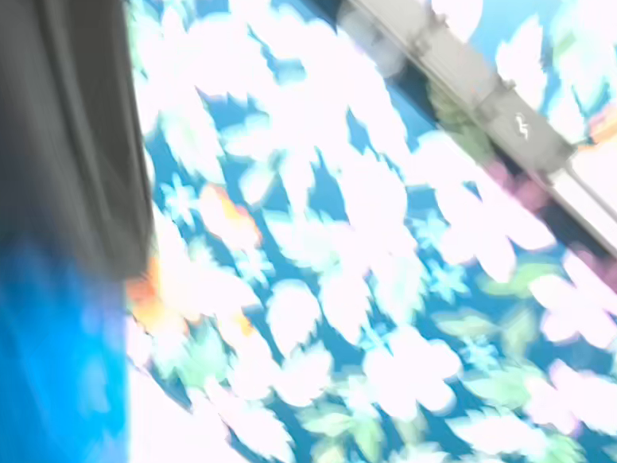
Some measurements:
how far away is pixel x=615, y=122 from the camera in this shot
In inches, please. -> 21.0 in
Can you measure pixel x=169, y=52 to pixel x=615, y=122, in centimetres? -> 37.3 cm
